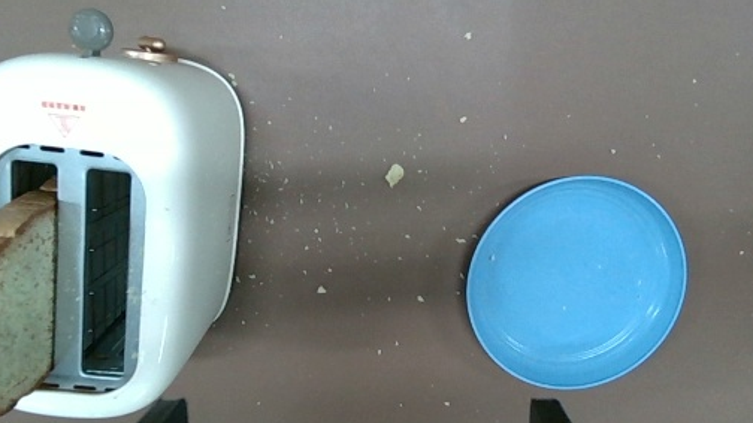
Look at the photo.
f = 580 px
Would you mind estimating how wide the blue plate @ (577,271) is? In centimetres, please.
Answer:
about 19.9 cm
